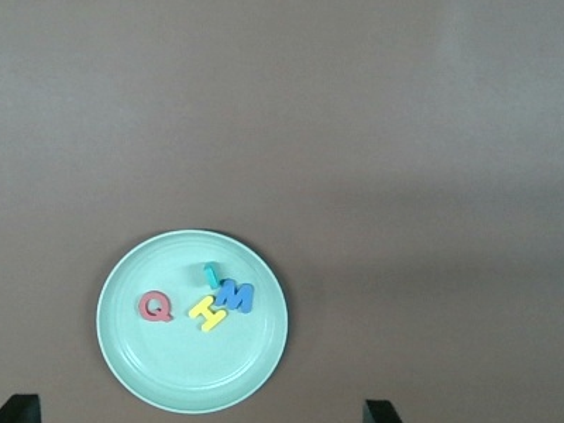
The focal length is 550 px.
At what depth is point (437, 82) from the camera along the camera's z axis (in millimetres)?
590

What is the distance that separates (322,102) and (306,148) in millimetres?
51

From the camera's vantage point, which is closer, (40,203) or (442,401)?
(40,203)

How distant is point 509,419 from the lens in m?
0.641

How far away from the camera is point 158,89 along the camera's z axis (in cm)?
56.0

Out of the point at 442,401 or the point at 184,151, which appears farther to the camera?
the point at 442,401

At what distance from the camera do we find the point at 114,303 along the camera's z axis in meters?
0.570

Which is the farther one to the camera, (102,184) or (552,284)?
(552,284)

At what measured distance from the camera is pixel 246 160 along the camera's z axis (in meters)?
0.578

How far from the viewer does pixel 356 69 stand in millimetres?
580

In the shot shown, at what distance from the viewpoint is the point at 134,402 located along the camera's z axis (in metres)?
0.594

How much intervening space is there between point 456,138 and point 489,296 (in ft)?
0.587

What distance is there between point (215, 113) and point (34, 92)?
0.616ft

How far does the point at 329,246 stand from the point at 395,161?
0.114 m

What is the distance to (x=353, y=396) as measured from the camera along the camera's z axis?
0.619 metres

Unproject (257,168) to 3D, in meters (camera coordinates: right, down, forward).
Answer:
(-0.027, -0.045, 0.580)

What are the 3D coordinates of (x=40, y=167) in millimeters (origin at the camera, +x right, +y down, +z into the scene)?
(-254, -47, 555)

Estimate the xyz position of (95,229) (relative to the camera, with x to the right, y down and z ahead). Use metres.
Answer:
(-0.200, 0.019, 0.569)

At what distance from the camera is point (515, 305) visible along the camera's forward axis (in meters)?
0.626

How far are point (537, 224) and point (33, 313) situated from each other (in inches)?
22.02

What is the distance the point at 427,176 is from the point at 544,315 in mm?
208
